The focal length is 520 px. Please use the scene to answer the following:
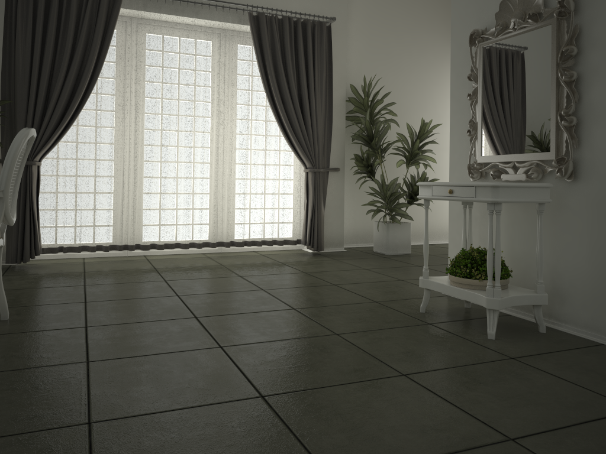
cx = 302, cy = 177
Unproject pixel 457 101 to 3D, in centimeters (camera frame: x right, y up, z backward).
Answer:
(110, 54, -372)

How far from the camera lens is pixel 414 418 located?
1.75 metres

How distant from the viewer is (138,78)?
17.0 ft

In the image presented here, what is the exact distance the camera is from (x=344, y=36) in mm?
6165

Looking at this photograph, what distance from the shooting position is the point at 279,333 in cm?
273

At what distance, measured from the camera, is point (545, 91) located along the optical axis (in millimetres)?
2932

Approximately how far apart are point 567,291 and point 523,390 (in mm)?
1053

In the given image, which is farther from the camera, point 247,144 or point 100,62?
point 247,144

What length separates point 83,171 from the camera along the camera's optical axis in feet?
16.4

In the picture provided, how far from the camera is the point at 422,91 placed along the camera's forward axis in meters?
6.96

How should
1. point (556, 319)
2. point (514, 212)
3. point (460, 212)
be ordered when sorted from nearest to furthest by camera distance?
point (556, 319) → point (514, 212) → point (460, 212)

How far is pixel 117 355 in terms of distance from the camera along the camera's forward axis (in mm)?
2341

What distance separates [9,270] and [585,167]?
4450 millimetres

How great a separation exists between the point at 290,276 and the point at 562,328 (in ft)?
7.04

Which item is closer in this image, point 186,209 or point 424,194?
point 424,194

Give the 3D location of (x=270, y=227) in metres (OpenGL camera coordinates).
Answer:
(-0.35, -0.55, -5.68)

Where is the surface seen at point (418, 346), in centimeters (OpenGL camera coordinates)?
(56, -82, -254)

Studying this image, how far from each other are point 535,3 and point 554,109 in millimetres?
671

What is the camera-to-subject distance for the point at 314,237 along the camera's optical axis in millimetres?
5613

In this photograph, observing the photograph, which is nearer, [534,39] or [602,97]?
[602,97]

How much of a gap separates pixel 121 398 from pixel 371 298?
6.75 feet

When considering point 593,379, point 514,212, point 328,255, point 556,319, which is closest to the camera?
point 593,379

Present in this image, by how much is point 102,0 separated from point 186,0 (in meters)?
0.85
